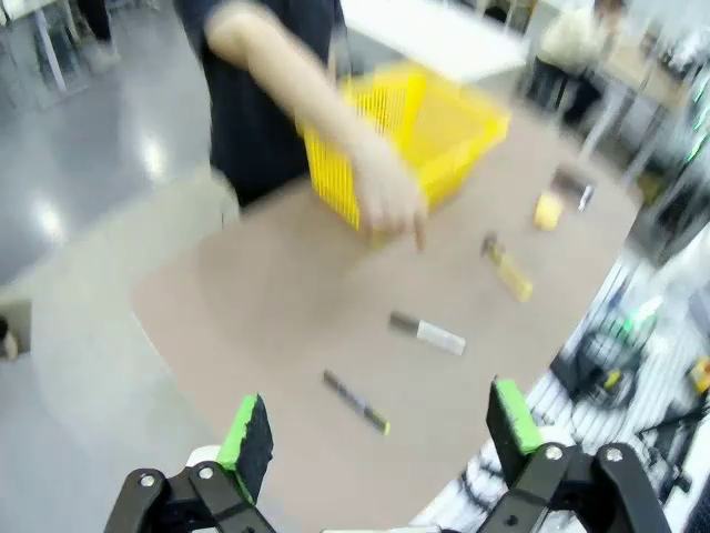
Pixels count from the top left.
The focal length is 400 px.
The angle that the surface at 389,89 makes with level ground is 82 degrees.
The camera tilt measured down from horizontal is 58 degrees.
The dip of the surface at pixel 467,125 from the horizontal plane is 83 degrees.
